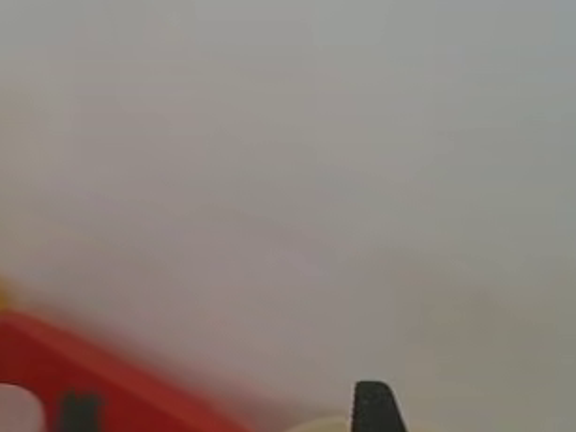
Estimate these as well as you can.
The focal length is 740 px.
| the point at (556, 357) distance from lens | 11.9 in |
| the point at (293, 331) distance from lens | 14.0 in |
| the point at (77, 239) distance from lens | 15.5 in |
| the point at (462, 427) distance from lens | 13.3 in |
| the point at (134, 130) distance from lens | 13.4 in |
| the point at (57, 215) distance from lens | 15.4 in |
